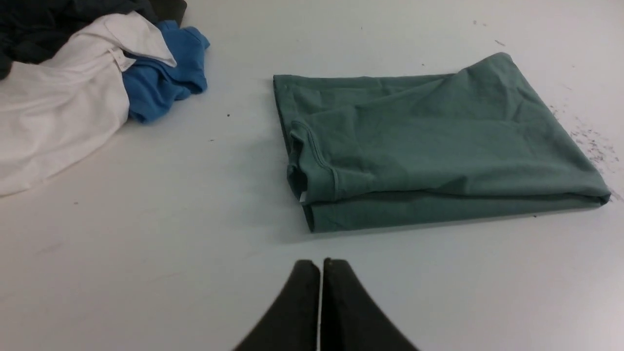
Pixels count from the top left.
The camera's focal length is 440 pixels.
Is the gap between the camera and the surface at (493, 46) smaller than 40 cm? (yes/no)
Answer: no
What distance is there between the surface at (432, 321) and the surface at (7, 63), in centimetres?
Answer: 45.1
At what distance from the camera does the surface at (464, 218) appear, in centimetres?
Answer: 41.7
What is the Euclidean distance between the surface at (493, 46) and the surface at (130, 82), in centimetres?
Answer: 52.1
